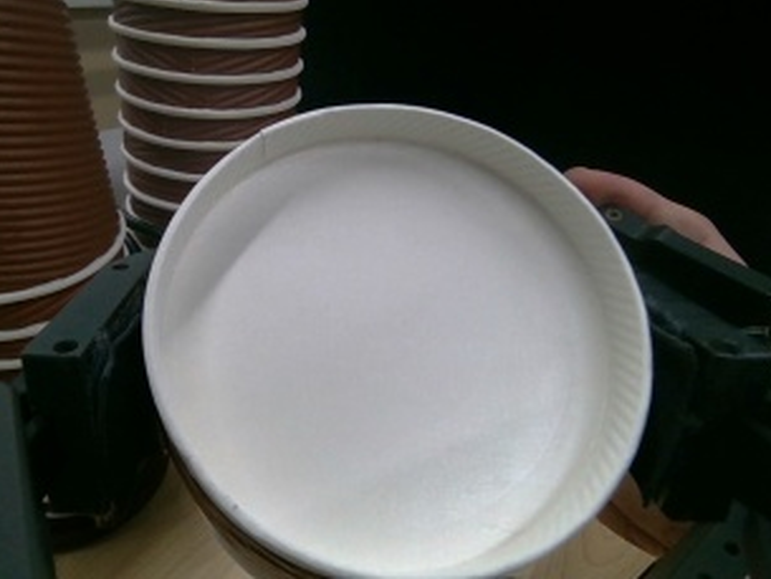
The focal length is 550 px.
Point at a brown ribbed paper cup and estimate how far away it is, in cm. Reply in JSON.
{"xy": [390, 352], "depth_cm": 9.2}
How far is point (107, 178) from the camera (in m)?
0.215
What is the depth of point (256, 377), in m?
0.090
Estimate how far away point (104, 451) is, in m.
0.078
